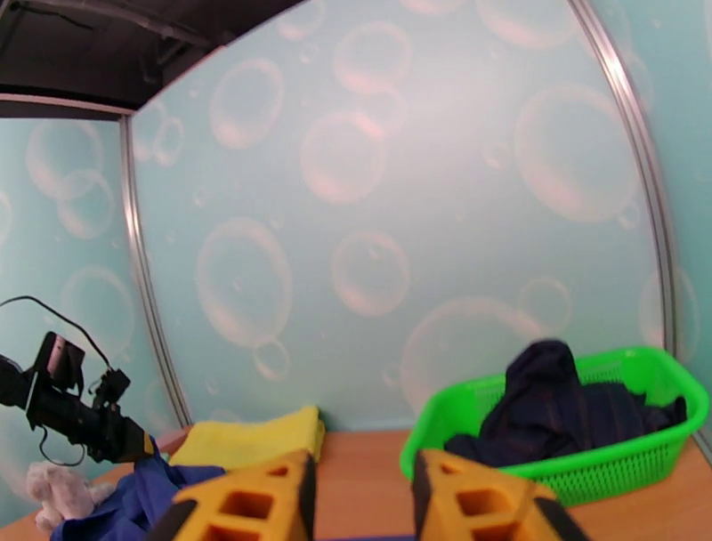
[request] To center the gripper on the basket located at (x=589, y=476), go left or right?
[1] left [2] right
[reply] [2] right
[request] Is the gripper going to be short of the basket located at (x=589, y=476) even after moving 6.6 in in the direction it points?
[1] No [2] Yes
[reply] [1] No
